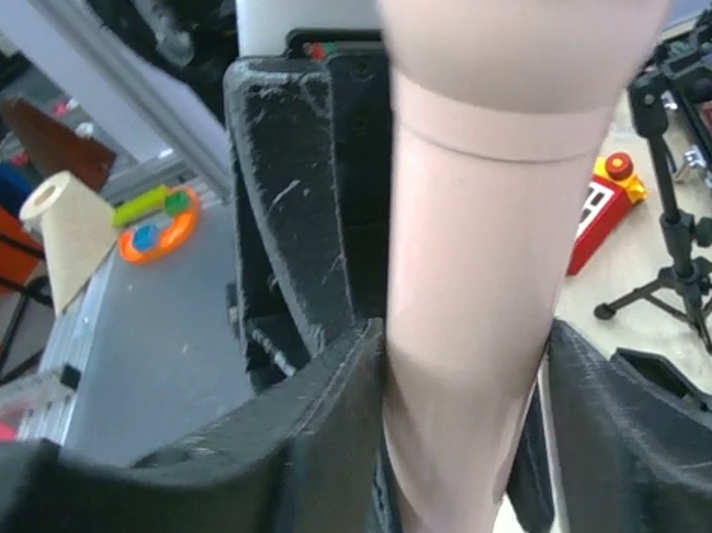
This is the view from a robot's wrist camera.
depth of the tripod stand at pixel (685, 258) 0.455 metres
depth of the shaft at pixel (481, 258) 0.107 metres
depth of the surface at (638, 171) 0.680 metres
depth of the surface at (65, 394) 0.934 metres
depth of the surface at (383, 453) 0.153 metres
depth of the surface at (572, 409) 0.112 metres
